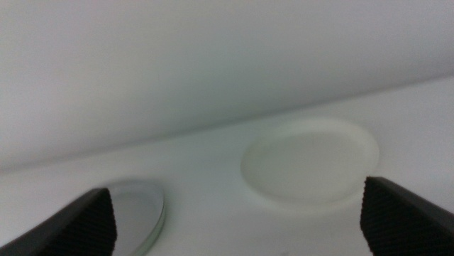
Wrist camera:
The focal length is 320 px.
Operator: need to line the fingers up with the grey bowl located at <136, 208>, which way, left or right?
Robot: left
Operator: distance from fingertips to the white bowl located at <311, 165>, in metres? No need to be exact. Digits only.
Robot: 0.36
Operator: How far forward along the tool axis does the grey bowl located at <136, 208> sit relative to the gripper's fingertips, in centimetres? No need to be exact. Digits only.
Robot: 28
